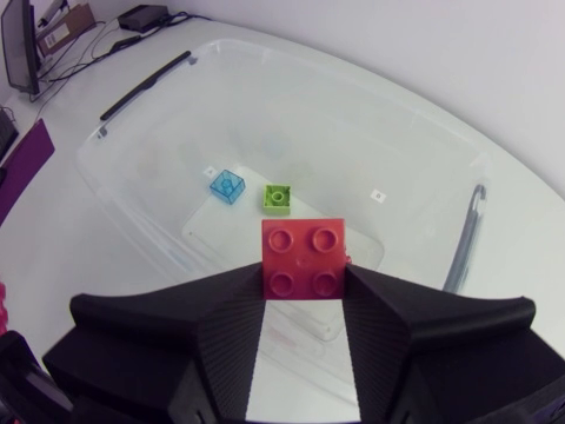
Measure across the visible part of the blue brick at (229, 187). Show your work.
Physical size ≈ 4.0 cm
Opposite edges: (215, 177), (240, 195)
Apparent size = √((240 - 215)² + (195 - 177)²) = 31 px
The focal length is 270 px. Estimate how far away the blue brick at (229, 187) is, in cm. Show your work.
Distance = focal length · physical size / apparent size = 270 · 4.0 / 31 = 34.8 cm
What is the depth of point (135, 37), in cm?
60.2
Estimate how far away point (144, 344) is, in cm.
3.6
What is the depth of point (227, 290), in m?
0.06
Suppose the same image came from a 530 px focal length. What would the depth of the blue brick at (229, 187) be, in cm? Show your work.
Distance = focal length · physical size / apparent size = 530 · 4.0 / 31 = 68.4 cm
